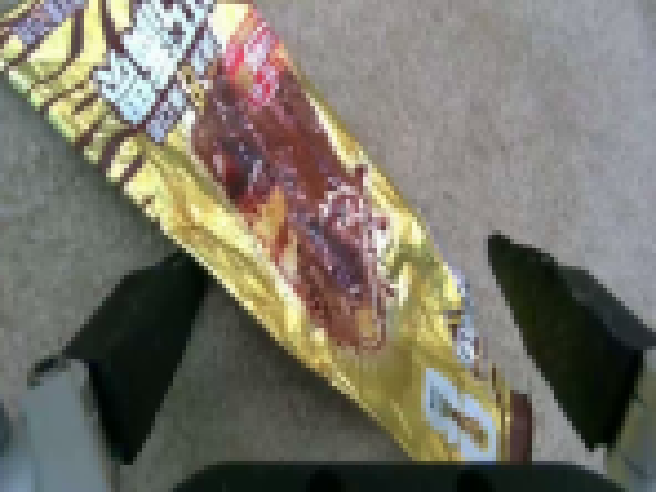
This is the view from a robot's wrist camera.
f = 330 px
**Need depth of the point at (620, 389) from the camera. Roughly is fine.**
0.07 m.

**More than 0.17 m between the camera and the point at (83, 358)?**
No.

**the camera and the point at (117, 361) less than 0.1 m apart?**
Yes.

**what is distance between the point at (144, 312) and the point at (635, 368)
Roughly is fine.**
0.11 m.

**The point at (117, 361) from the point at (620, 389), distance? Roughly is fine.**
0.11 m.

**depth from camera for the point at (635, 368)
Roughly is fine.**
0.07 m.

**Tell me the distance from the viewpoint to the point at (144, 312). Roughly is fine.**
0.08 m.

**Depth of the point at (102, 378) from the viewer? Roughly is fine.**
0.07 m.

